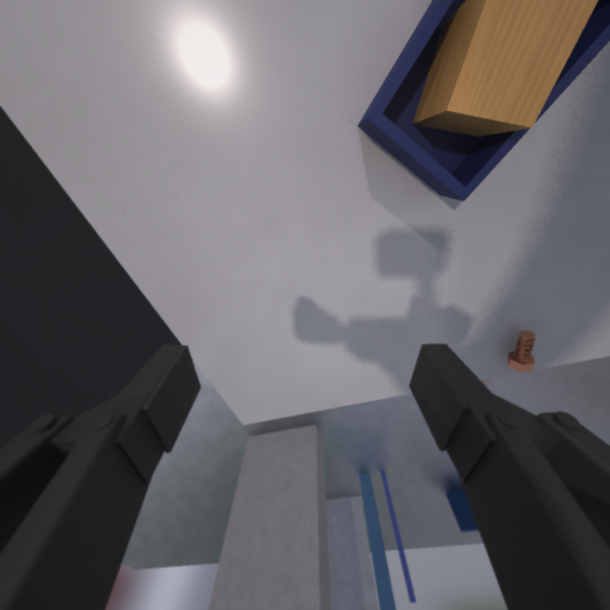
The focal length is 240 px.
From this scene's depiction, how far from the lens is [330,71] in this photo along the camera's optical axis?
14.4 centimetres

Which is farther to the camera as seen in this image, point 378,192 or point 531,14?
point 378,192

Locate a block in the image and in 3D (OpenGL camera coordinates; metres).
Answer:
(499, 63), at (0.087, 0.108, -0.106)

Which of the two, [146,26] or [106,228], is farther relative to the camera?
[106,228]

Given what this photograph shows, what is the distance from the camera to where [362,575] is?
1.887m

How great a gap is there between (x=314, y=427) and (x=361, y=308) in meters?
1.752

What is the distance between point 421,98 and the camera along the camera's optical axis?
146mm

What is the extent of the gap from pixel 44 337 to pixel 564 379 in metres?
2.309

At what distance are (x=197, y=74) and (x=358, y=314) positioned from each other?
210mm

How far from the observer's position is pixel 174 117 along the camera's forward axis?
0.157 metres

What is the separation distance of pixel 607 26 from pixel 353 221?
144 mm

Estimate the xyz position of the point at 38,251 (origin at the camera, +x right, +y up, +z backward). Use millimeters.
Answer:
(-387, 78, -345)

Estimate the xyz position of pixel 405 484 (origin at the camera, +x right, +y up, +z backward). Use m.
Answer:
(0.930, -1.654, -2.190)

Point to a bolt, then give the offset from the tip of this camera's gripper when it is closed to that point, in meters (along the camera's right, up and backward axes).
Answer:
[522, 353], offset (0.216, -0.023, -0.138)

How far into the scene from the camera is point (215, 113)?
15.5cm

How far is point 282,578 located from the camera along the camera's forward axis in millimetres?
1137

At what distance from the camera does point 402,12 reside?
0.429 feet

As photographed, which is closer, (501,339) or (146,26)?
(146,26)

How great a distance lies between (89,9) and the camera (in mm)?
133
